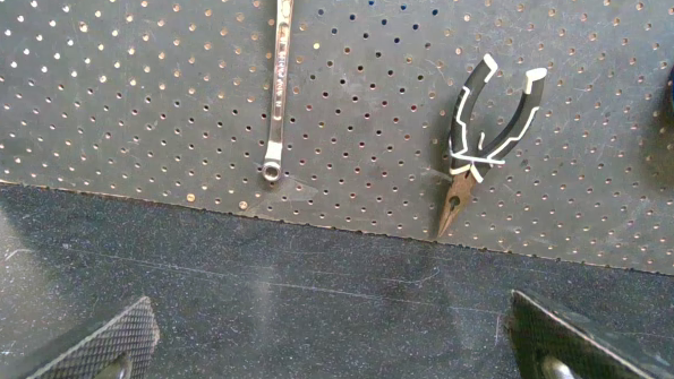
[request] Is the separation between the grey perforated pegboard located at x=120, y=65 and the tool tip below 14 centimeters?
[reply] no
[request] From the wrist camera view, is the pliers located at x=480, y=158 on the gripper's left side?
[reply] no
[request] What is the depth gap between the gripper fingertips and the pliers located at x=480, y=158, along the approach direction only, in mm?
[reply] 214 millimeters
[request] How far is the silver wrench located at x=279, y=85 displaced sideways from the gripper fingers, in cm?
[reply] 5.3 centimeters left
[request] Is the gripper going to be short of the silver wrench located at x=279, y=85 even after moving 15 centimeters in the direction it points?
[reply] yes
